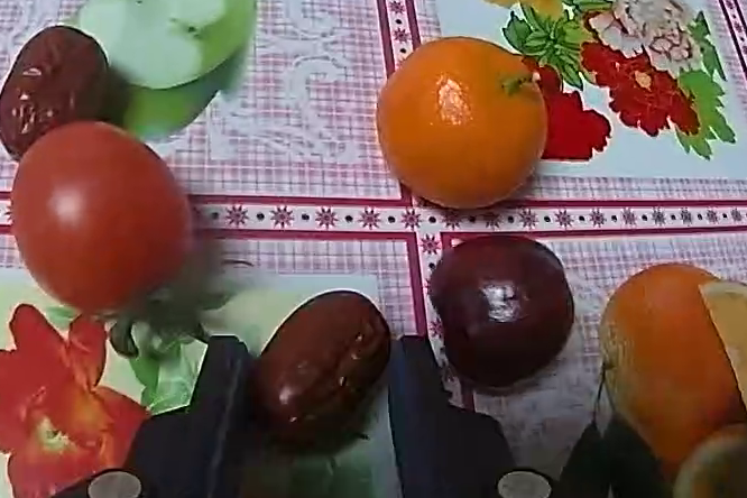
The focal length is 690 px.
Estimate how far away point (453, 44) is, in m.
0.135
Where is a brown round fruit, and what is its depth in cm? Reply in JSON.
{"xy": [504, 302], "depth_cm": 12.1}
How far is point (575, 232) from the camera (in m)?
0.153
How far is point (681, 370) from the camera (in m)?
0.139
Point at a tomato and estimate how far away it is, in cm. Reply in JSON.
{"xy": [99, 210], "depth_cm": 10.9}
